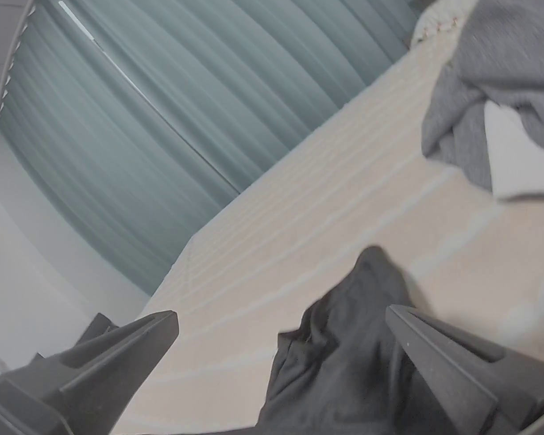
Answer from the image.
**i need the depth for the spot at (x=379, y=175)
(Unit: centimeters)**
29.1

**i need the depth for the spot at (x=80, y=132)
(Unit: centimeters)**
136.8

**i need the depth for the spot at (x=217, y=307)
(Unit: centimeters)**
37.0

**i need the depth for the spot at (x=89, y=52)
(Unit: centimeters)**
107.0

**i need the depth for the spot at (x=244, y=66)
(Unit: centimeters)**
108.6

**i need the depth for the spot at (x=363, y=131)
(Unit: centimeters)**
46.7

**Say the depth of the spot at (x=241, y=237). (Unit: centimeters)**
57.6

